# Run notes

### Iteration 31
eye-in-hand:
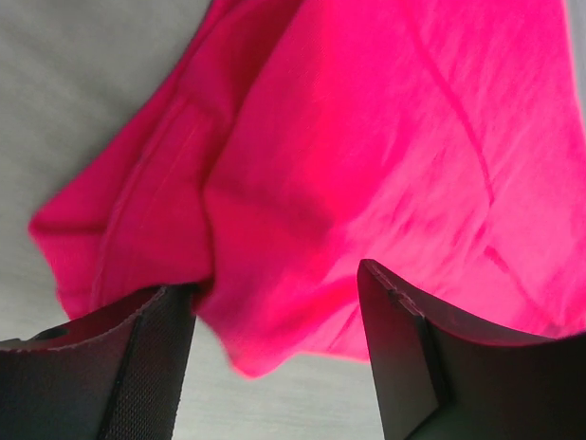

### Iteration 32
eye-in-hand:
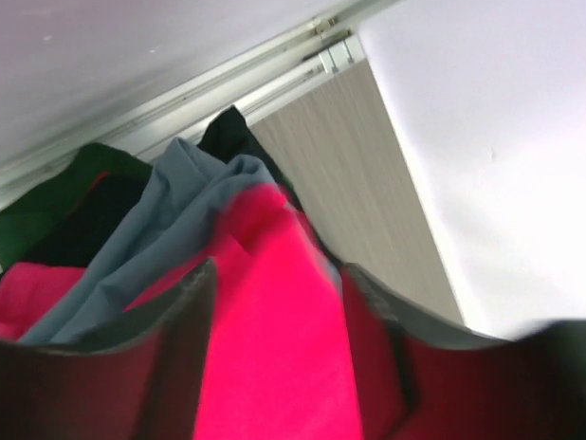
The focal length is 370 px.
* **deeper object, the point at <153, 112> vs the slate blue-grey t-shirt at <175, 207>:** the point at <153, 112>
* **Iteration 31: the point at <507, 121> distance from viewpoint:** 22.3 cm
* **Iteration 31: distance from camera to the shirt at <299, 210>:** 15.5 cm
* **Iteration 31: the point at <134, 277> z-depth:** 12.4 cm
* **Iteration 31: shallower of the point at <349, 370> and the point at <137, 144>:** the point at <137, 144>
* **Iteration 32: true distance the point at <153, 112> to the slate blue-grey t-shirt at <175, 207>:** 17.9 cm
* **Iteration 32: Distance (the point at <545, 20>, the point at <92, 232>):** 40.5 cm
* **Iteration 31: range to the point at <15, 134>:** 10.3 cm
